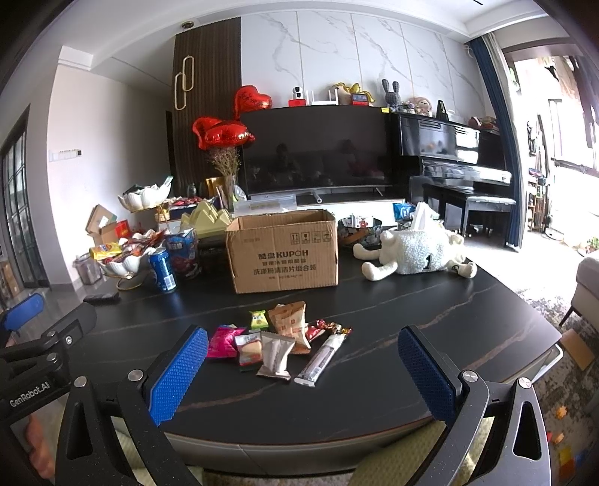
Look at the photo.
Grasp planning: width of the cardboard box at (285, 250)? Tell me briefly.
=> Somewhere near 22.7 centimetres.
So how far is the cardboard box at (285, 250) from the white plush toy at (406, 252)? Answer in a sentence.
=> The distance is about 28.4 centimetres.
